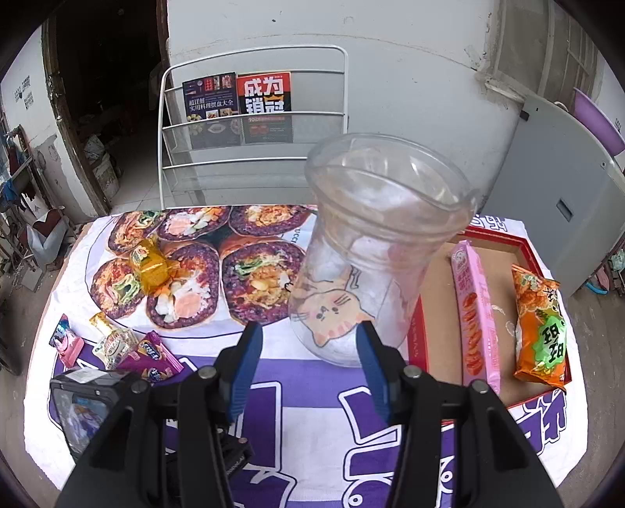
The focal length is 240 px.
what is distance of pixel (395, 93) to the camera Roughly 68.3 cm from the viewpoint.
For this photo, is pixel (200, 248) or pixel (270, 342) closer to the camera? Pixel (270, 342) sits closer.
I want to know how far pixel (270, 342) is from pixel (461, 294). About 25.8 cm apart.
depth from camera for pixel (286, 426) It's about 20.1 cm away.
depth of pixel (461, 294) Estimated at 28.1 cm.
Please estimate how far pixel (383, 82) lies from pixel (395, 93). ~6.3 cm
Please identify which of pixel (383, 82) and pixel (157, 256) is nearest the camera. Pixel (157, 256) is closer to the camera.
